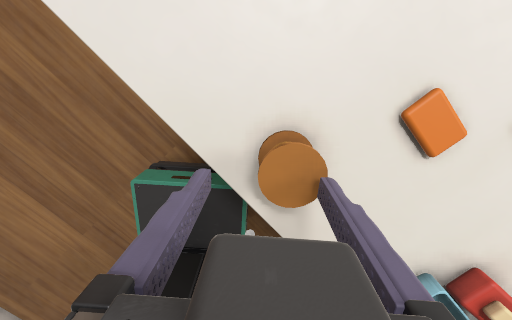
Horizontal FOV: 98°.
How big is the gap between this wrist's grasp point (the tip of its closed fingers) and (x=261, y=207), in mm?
85

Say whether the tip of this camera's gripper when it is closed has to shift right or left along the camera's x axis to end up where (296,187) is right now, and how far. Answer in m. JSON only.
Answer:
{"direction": "right", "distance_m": 0.026}

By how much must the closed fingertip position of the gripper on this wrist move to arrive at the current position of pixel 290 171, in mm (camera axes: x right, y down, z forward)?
(21, -8, 9)

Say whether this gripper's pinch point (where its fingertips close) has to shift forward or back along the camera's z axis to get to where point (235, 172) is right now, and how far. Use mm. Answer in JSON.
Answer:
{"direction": "forward", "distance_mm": 64}

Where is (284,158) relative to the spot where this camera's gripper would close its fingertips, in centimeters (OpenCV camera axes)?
(1.5, -1.9, 0.5)

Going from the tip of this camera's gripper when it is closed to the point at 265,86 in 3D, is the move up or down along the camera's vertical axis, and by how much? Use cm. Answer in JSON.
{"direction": "up", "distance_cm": 8.4}

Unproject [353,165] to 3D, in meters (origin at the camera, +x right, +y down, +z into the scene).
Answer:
(0.099, 0.006, 0.227)

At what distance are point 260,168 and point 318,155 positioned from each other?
4.6 cm

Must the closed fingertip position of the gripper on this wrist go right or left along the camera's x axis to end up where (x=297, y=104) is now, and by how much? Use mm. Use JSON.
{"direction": "right", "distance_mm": 32}

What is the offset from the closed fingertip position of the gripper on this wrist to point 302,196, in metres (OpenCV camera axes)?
(0.032, 0.013, 0.016)

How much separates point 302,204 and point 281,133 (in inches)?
2.72

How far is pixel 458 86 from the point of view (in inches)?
7.88

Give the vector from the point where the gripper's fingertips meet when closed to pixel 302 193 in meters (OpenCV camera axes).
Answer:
(0.032, 0.010, 0.015)

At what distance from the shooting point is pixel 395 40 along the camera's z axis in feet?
0.620

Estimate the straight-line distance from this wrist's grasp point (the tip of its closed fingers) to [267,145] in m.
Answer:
0.058

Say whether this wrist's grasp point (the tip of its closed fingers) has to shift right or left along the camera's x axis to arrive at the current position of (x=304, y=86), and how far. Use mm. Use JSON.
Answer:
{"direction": "right", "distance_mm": 37}

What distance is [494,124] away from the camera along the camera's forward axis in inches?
8.30

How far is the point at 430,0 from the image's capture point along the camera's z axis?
17.9 centimetres

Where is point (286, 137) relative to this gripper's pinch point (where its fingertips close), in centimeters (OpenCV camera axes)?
(2.3, -3.9, 4.6)
